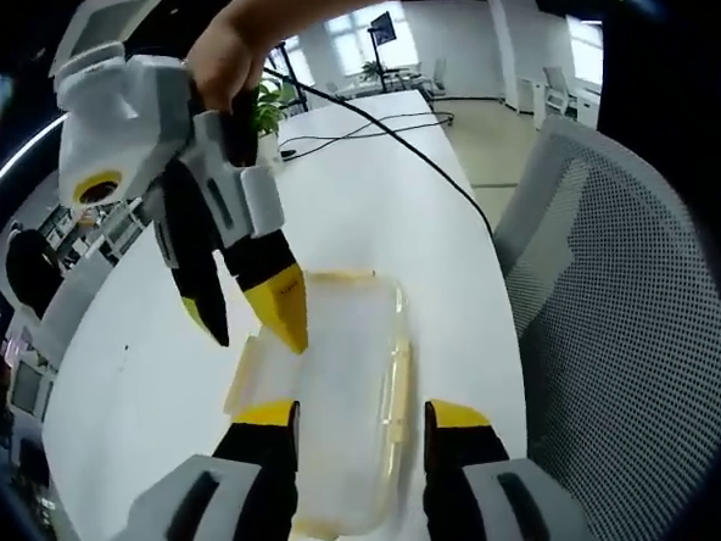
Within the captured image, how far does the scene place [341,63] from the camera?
12.037 feet

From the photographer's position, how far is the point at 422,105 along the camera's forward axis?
3.057ft

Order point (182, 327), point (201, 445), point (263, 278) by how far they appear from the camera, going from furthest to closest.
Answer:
1. point (182, 327)
2. point (201, 445)
3. point (263, 278)

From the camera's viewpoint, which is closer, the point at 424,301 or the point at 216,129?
the point at 216,129

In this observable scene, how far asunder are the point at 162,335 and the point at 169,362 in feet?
0.23

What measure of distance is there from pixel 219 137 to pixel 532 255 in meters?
0.30

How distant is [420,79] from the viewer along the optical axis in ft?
8.06

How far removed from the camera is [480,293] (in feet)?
0.79

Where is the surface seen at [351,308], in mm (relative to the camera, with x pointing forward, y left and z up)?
(265, 10, -40)

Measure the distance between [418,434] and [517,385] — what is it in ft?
0.29

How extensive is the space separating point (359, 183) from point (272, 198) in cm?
38.9

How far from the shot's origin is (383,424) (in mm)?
176

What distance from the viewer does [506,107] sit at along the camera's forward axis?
139.60 inches

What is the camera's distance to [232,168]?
0.299 feet

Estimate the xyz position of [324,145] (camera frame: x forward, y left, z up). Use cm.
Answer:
(72.5, 11.0, 38.5)

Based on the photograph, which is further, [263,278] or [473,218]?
[473,218]

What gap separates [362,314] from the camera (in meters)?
0.26

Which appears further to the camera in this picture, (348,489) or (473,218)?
(473,218)

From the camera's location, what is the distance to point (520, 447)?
0.429 feet

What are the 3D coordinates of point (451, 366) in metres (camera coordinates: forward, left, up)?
(0.197, -0.076, -0.079)

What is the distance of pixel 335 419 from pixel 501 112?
192.57 inches

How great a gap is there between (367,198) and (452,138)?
2.90m

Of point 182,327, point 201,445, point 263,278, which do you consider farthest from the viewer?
point 182,327
